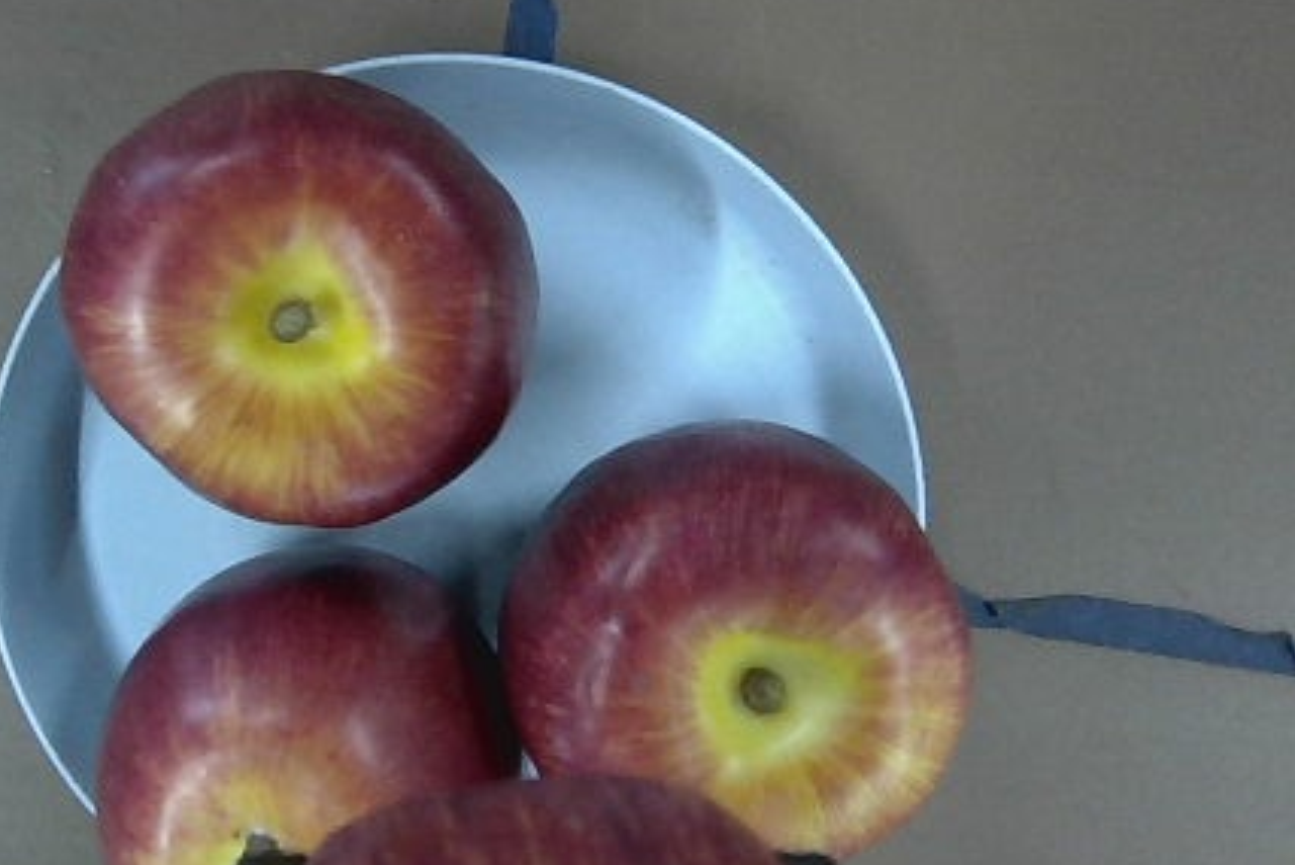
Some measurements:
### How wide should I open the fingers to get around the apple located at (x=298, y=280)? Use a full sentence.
The real width of the apple located at (x=298, y=280) is roughly 0.075 m.

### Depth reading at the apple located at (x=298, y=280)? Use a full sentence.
The image puts the apple located at (x=298, y=280) at a depth of 0.217 m.

